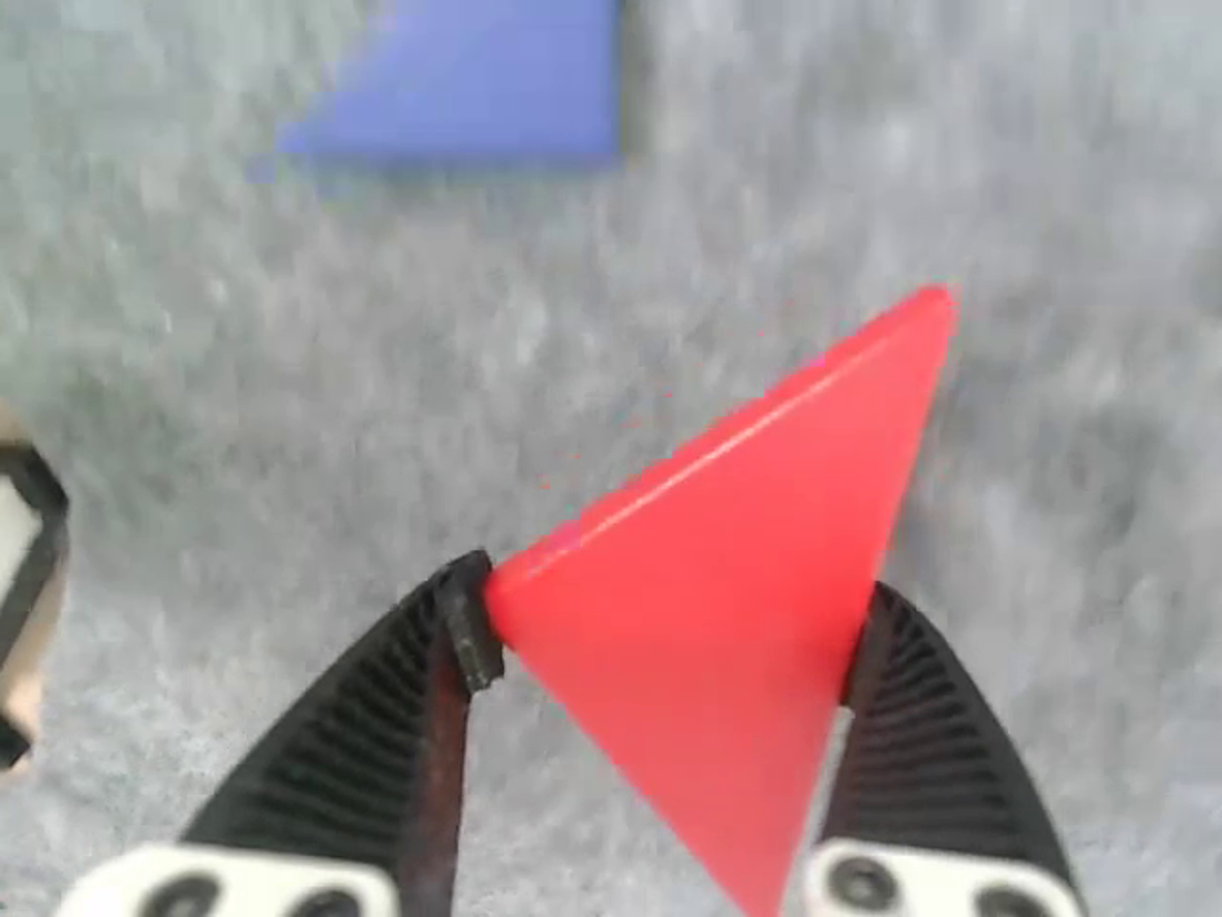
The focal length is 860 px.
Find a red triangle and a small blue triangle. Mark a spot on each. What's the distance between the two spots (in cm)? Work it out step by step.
Red triangle: pixel (690, 621), depth ≈ 11.4 cm
Small blue triangle: pixel (461, 81), depth ≈ 12.4 cm
Offset across the image ≈ 8.2 cm
Depth offset = 12.4 - 11.4 = 1.0 cm
Distance = sqrt(offset across the image^2 + depth offset^2) = sqrt(8.2^2 + 1.0^2) = 8.3 cm
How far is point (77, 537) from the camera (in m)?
0.157
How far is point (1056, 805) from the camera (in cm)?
19.9
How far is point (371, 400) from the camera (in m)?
0.149
